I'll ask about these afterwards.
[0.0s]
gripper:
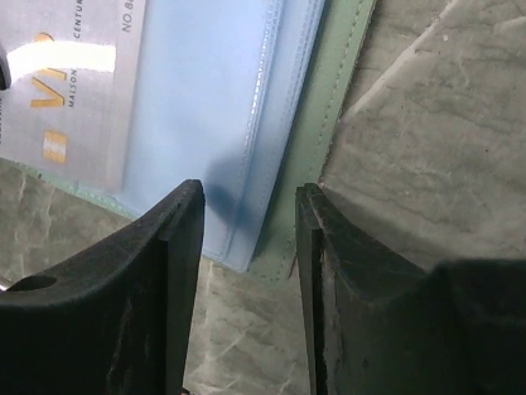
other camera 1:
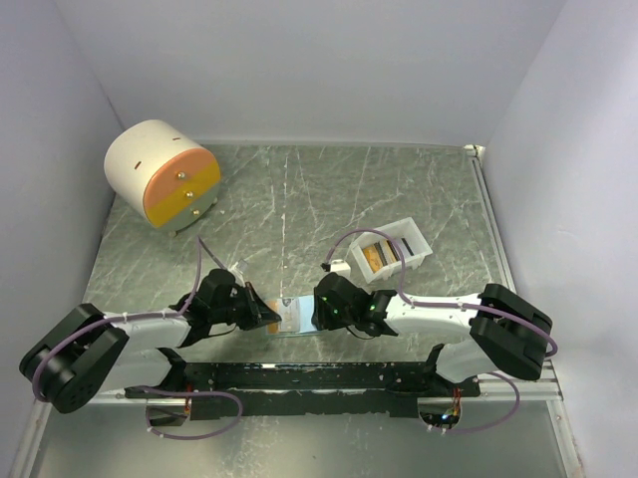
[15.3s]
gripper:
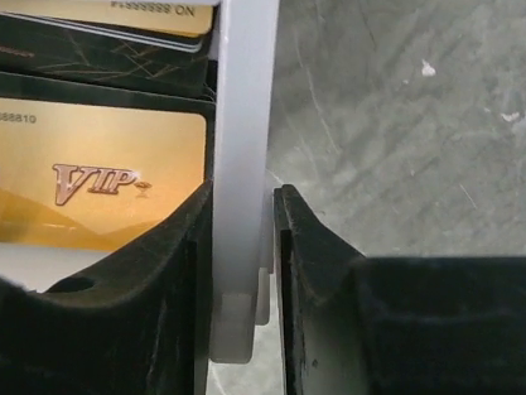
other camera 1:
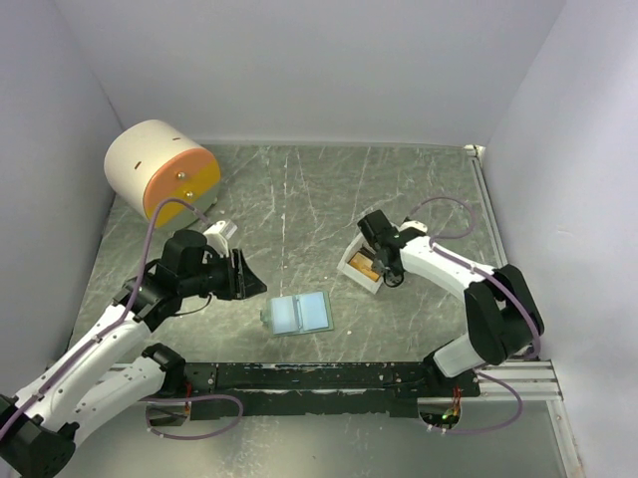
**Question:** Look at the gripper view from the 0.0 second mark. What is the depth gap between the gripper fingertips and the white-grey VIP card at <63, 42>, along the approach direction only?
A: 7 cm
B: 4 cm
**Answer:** B: 4 cm

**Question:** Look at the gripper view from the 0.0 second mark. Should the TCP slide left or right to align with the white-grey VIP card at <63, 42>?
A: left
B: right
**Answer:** A: left

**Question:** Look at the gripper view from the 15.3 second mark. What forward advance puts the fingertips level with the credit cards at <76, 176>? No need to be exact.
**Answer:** 1 cm.

